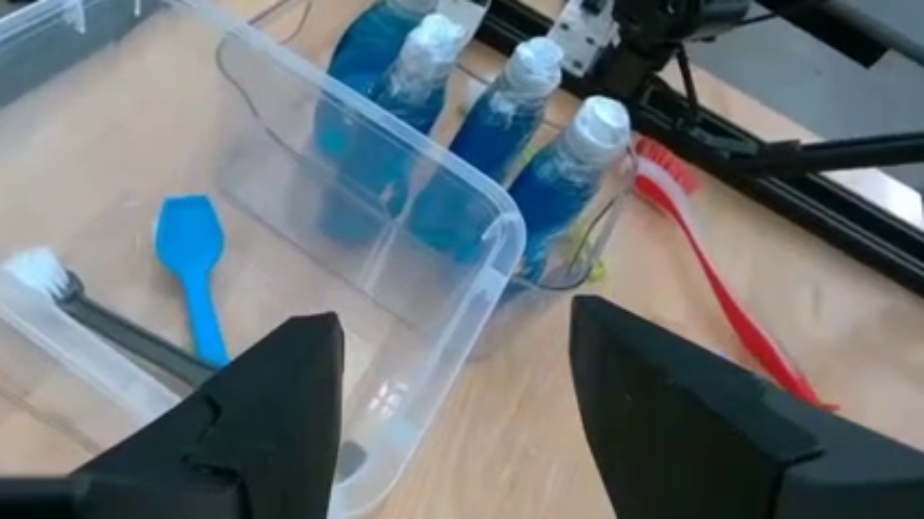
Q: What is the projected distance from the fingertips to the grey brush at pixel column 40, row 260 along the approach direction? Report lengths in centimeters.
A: 24
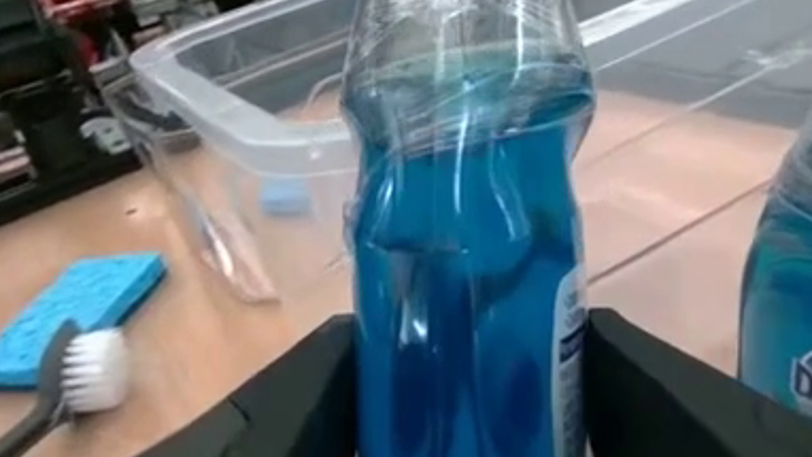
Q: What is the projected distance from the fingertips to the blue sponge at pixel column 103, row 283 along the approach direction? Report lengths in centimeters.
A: 27
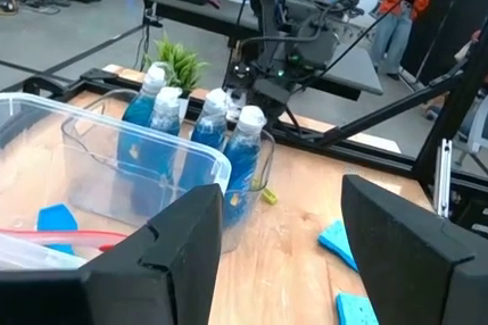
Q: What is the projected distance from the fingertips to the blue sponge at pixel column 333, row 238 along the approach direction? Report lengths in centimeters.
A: 33
